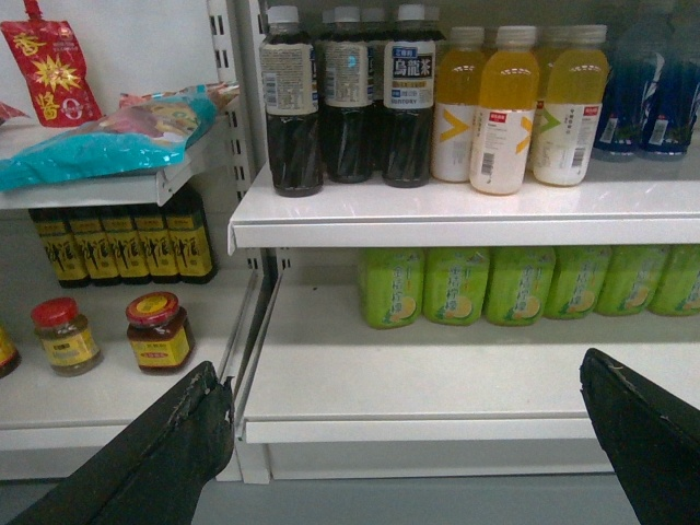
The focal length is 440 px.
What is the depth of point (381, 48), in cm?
53.3
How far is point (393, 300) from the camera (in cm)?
71.0
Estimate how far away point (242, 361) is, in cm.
70.1
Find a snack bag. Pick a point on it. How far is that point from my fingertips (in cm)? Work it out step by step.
Where the fingertips would meet: pixel (394, 370), depth ≈ 10.0 cm
Snack bag: pixel (47, 54), depth ≈ 67.1 cm
Ahead = object depth - fingertip depth = 67.1 - 10.0 = 57.1 cm
Right of the fingertips ≈ -47.7 cm
Down from the fingertips ≈ -35.3 cm
Total distance = √(ahead² + right² + down²) = √(57.1² + (-47.7)² + (-35.3)²) = 82.4 cm
